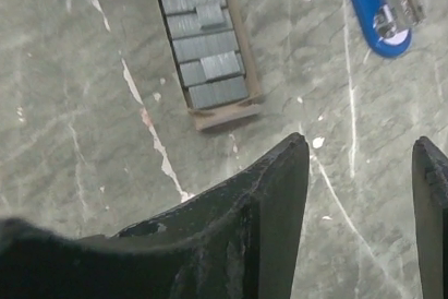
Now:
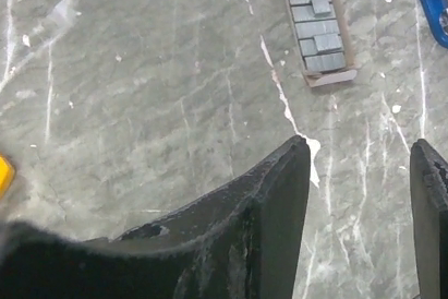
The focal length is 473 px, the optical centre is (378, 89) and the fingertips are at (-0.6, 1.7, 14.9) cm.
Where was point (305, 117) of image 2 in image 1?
[192, 169]
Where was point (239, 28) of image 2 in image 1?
[88, 52]
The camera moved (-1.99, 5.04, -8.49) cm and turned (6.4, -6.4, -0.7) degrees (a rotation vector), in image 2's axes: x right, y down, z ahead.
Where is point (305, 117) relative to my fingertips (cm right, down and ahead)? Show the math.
In image 1: (192, 169)
Lens distortion: small
Without the rotation = (192, 169) rotated by (-6.4, 6.4, 0.7) degrees = (246, 219)
Shift in y = 219 − 117 = 102 px
Pixels from centre = 219 − 89 = 130 px
Depth = (focal length × move down − pixels from centre × move ahead) / shift = (473 × 5.04 − 130 × (-8.49)) / 102 = (2383.92 − (-1103.7)) / 102 = 3487.62 / 102 = 34.2 cm
Right of the camera = (x − centre x) × depth / focal length = (305 − 378) × 34.2 / 473 = -5.3 cm
Down from the camera = (y − centre y) × depth / focal length = (117 − 89) × 34.2 / 473 = 2.0 cm
Offset = (right, down, depth) − fingertips = (-5.3, 2.0, 34.2) − (-0.6, 1.7, 14.9) = (-4.7, 0.3, 19.3) cm
Between the fingers? no
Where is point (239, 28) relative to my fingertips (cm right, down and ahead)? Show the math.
In image 1: (88, 52)
Lens distortion: small
Without the rotation = (88, 52) rotated by (-6.4, 6.4, 0.7) degrees = (157, 103)
Shift in x = 157 − 239 = -82 px
Pixels from centre = 157 − 378 = -221 px
Depth = (focal length × move right − pixels from centre × move ahead) / shift = (473 × (-1.99) − (-221) × (-8.49)) / (-82) = (-941.27 − 1876.29) / (-82) = -2817.56 / (-82) = 34.4 cm
Right of the camera = (x − centre x) × depth / focal length = (239 − 378) × 34.4 / 473 = -10.1 cm
Down from the camera = (y − centre y) × depth / focal length = (28 − 89) × 34.4 / 473 = -4.4 cm
Offset = (right, down, depth) − fingertips = (-10.1, -4.4, 34.4) − (-0.6, 1.7, 14.9) = (-9.5, -6.1, 19.5) cm
Between the fingers? no
